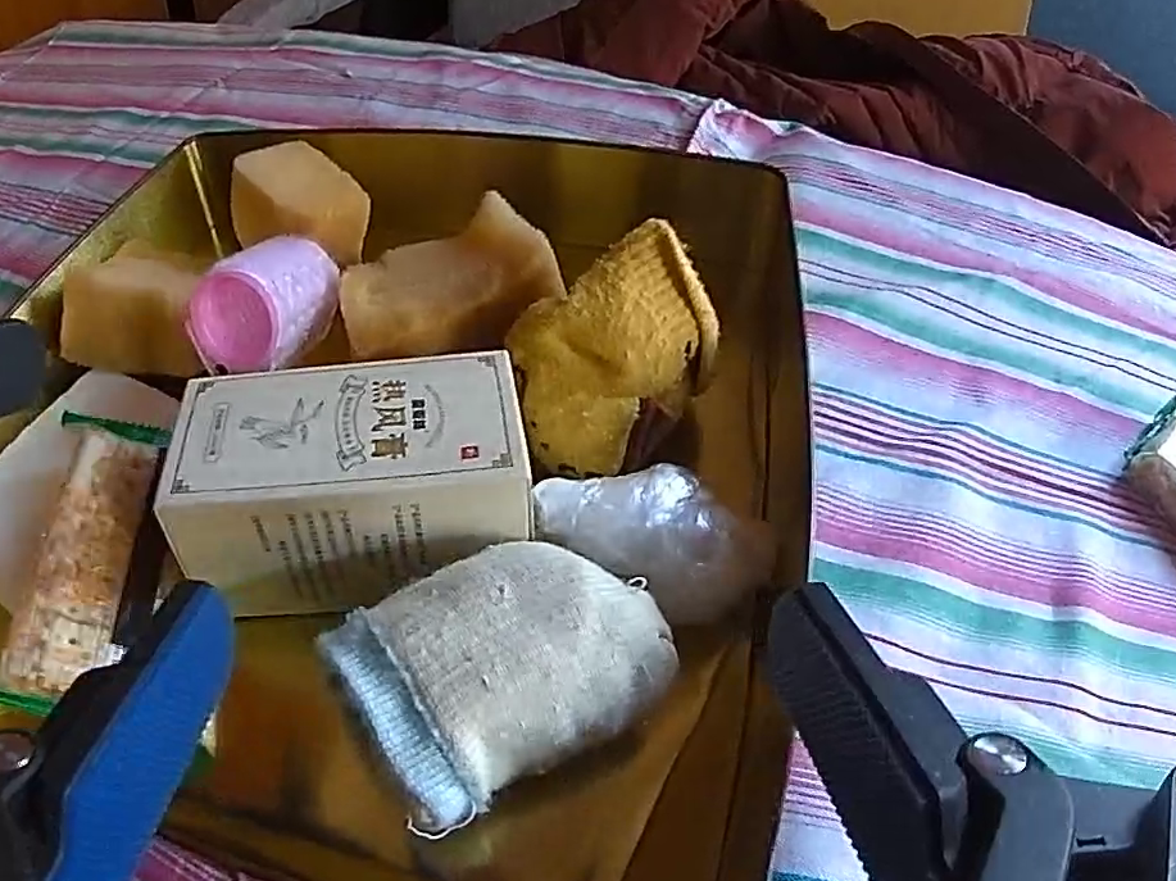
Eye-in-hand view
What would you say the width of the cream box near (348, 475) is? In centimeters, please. 5.7 cm
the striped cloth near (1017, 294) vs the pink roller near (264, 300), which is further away the striped cloth
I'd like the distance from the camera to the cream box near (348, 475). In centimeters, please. 19.2 cm
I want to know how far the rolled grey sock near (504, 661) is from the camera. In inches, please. 6.4 in
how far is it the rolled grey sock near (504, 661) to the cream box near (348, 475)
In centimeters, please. 6.1 cm
